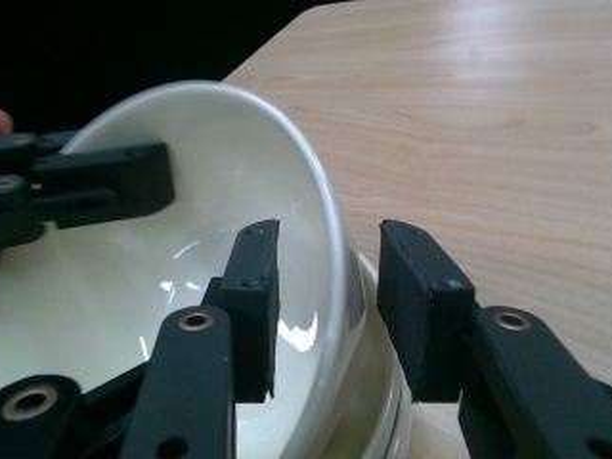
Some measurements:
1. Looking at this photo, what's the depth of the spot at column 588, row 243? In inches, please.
It's 8.3 in away.
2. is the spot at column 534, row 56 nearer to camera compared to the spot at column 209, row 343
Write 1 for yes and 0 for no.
0
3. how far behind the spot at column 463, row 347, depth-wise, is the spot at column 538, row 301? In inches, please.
The gap is 5.0 in.
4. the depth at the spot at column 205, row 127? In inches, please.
That's 5.4 in.
